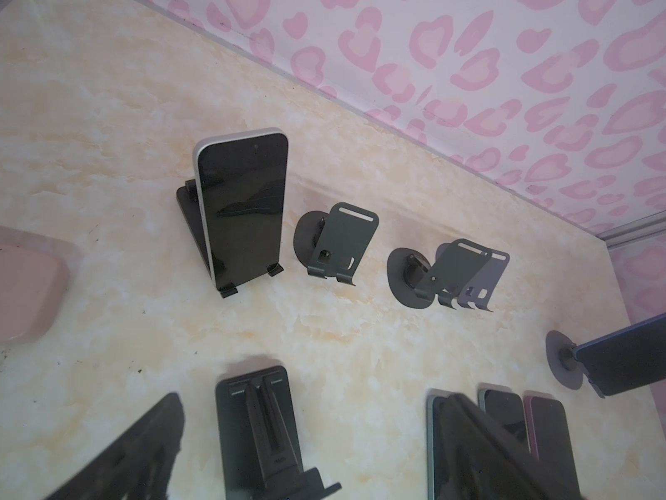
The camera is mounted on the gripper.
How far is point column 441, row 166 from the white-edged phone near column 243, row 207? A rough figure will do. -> about 424 mm
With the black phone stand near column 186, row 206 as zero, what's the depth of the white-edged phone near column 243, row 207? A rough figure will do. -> about -73 mm
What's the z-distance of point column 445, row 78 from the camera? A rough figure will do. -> about 454 mm
